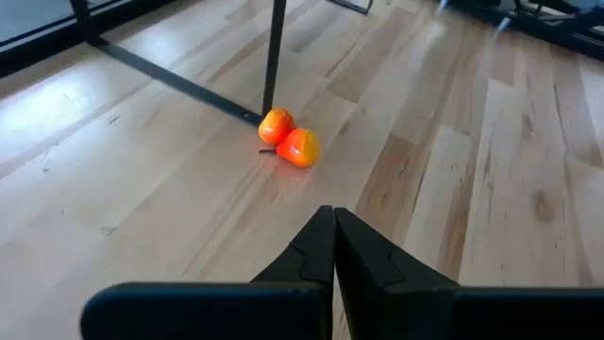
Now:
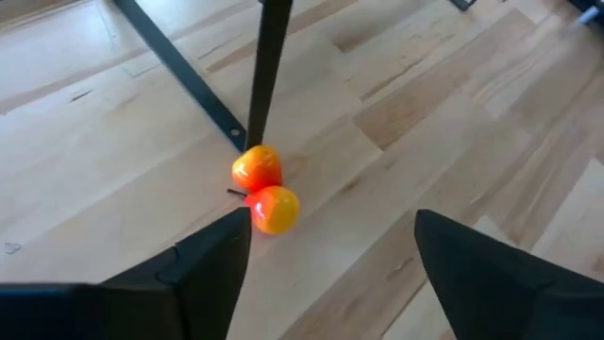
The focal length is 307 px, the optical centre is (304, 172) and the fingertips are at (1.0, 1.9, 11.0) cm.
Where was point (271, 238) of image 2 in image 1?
[308, 171]
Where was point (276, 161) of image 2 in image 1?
[290, 116]
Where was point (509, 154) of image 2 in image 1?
[437, 87]
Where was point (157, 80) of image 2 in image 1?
[169, 97]
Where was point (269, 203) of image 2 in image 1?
[300, 139]
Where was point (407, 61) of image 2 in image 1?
[344, 50]
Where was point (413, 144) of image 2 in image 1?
[373, 95]
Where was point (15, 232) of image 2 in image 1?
[106, 219]
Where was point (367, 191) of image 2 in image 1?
[356, 129]
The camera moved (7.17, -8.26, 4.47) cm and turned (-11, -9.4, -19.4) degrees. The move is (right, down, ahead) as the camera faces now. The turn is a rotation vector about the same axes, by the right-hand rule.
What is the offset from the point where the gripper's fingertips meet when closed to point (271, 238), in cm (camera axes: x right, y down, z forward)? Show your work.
In image 1: (308, 171)
Lens distortion: small
With the camera's turn undone = (308, 171) rotated by (11, 9.4, 19.4) degrees = (369, 122)
Disparity in y = 122 - 238 = -116 px
Pixels from centre = 122 - 172 = -50 px
Depth = (focal length * move down - pixels from centre * move ahead) / disparity = (307 * (-8.26) - (-50) * 4.47) / (-116) = (-2535.82 - (-223.5)) / (-116) = -2312.32 / (-116) = 19.9 cm
Right of the camera = (x - centre x) * depth / focal length = (271 - 304) * 19.9 / 307 = -2.1 cm
Down from the camera = (y - centre y) * depth / focal length = (238 - 172) * 19.9 / 307 = 4.3 cm
From the fingertips = (right, down, depth) - fingertips = (-2.1, 4.3, 19.9) - (1.0, 1.9, 11.0) = (-3.1, 2.4, 8.9) cm
Between the fingers? no
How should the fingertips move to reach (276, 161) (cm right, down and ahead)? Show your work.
In image 1: (290, 116)
Lens distortion: small
With the camera's turn undone = (290, 116) rotated by (11, 9.4, 19.4) degrees = (372, 59)
Disparity in y = 59 - 161 = -102 px
Pixels from centre = 59 - 172 = -113 px
Depth = (focal length * move down - pixels from centre * move ahead) / disparity = (307 * (-8.26) - (-113) * 4.47) / (-102) = (-2535.82 - (-505.11)) / (-102) = -2030.71 / (-102) = 19.9 cm
Right of the camera = (x - centre x) * depth / focal length = (276 - 304) * 19.9 / 307 = -1.8 cm
Down from the camera = (y - centre y) * depth / focal length = (161 - 172) * 19.9 / 307 = -0.7 cm
From the fingertips = (right, down, depth) - fingertips = (-1.8, -0.7, 19.9) - (1.0, 1.9, 11.0) = (-2.8, -2.6, 8.9) cm
Between the fingers? no
